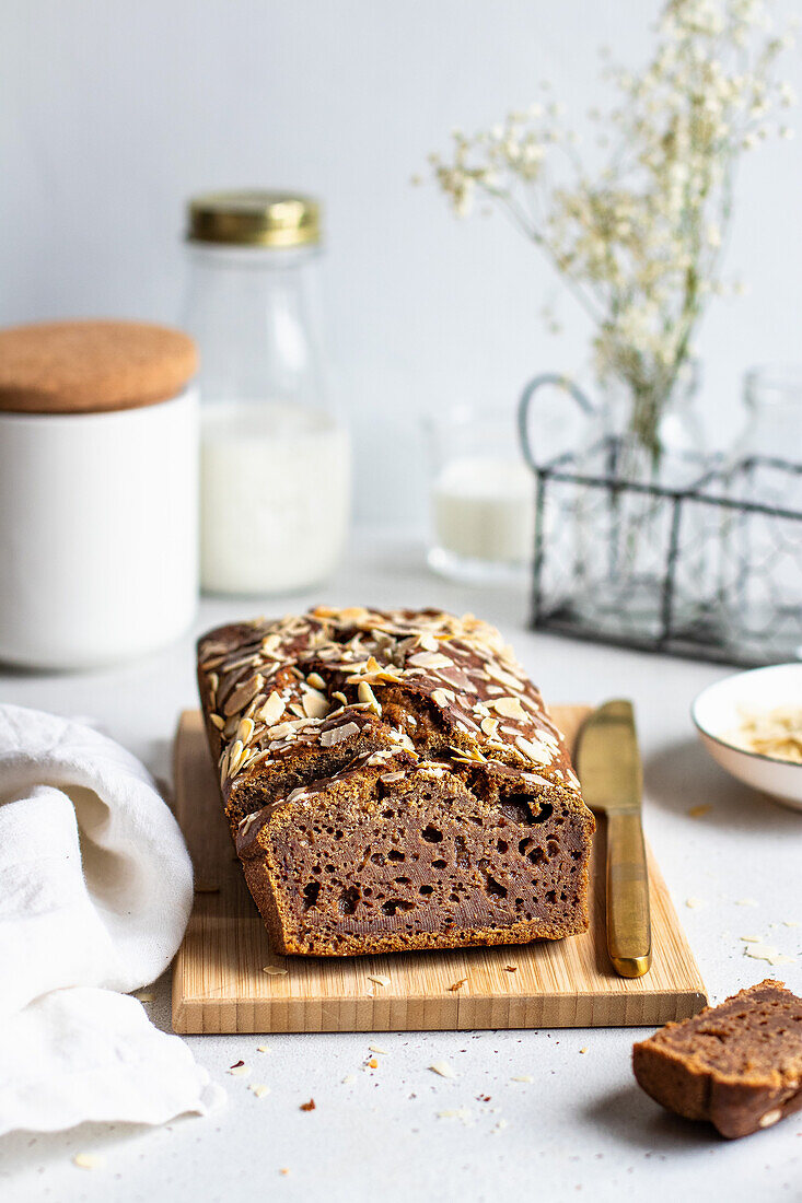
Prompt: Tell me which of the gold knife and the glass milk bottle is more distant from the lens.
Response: glass milk bottle

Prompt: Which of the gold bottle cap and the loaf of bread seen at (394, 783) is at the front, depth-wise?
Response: loaf of bread

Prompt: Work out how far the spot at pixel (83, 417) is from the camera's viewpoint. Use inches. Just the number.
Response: 33.6

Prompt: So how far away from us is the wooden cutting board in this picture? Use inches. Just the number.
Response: 25.9

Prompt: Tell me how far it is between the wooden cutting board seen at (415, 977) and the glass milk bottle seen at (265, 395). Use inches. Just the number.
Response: 15.3

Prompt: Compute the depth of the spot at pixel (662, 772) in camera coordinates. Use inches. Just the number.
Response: 32.1

